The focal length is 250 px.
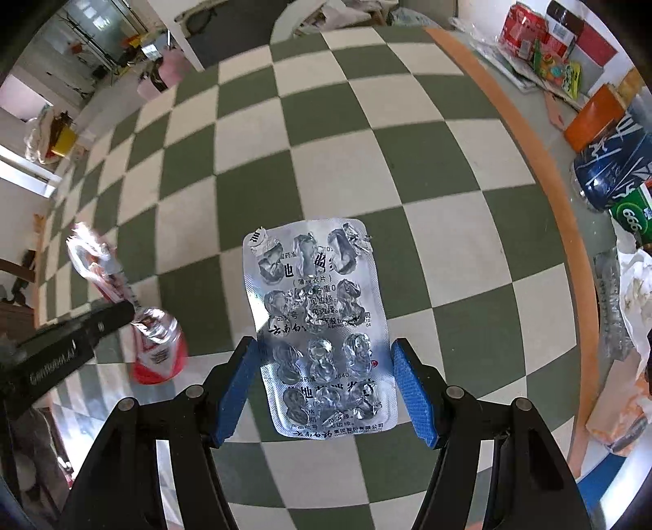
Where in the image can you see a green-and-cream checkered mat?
(366,135)

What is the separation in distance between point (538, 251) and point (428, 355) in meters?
0.15

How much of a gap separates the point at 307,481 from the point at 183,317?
7.43 inches

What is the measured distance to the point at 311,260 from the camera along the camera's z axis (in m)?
0.12

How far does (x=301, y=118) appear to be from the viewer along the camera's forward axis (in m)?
0.22

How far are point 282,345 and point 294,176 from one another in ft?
0.51

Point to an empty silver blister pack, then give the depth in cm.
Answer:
(321, 326), 11.9 cm

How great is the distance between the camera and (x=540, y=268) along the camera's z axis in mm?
171

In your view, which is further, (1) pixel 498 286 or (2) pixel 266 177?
(2) pixel 266 177

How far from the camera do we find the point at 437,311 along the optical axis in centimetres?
18.1

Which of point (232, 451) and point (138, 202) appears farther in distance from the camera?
point (138, 202)

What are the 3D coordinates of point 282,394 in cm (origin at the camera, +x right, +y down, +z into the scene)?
(-2.1, 5.8, 11.4)

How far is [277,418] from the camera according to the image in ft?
0.37

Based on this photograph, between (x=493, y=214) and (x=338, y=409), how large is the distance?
0.20 m

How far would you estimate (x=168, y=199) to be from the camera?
23.2cm

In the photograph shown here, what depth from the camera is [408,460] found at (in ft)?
0.52

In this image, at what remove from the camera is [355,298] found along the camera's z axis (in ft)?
0.40

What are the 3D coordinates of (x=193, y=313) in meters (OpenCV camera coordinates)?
(-0.122, 0.034, 0.209)
